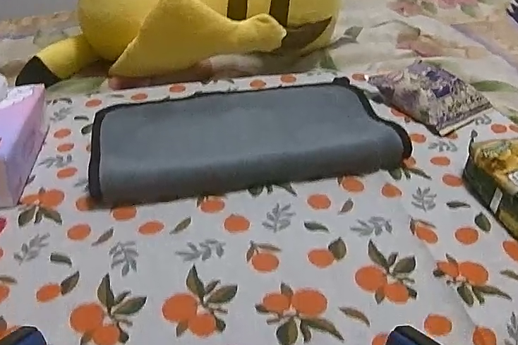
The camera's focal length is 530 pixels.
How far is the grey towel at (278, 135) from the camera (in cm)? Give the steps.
Physical span ≈ 30.9 cm
Opposite edges: (89, 159), (396, 121)
Apparent span = √((396 - 89)² + (159 - 121)²) = 309 px
Depth = focal length · physical span / apparent span = 530 · 30.9 / 309 = 53.0 cm
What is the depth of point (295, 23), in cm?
70.8
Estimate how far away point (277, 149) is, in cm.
48.1
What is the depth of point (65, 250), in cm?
41.4
